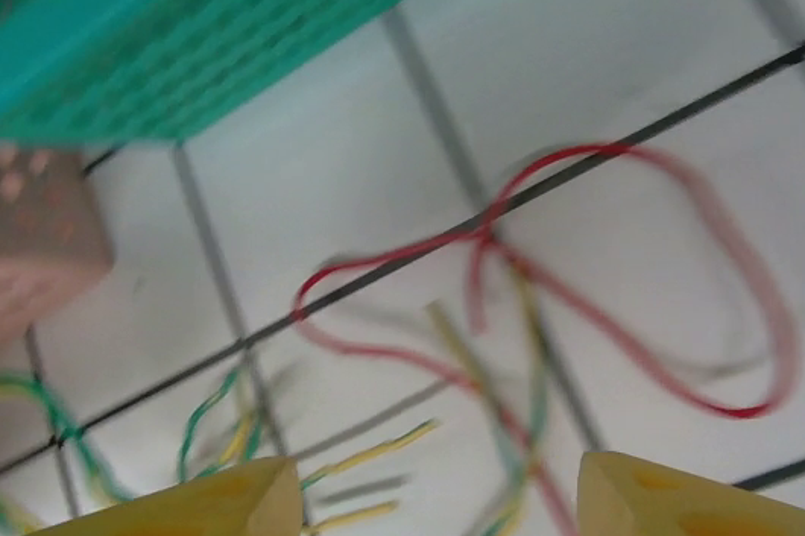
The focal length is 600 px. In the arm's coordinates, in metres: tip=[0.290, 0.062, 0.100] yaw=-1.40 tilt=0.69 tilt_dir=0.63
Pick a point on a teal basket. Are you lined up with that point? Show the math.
Teal basket: at (110, 18)
Where the gripper would land, going straight down: (544, 419)
Error right in the picture ≈ -0.060 m
Error up in the picture ≈ 0.084 m
Picture right, in the arm's axes = (cos(yaw), sin(yaw)) = (cos(-1.40), sin(-1.40)) = (0.170, -0.985)
Picture up, in the arm's axes = (-sin(yaw), cos(yaw)) = (0.985, 0.170)
Move = error right * picture right + error up * picture up = -0.060 * (0.170, -0.985) + 0.084 * (0.985, 0.170) = (0.073, 0.073) m
Goal = tip + move = (0.290, 0.062) + (0.073, 0.073) = (0.363, 0.135) m
Distance to move = sqrt(0.073^2 + 0.073^2) = 0.103 m
Lined up (within 0.02 m)? 0.103 >= 0.02, so no
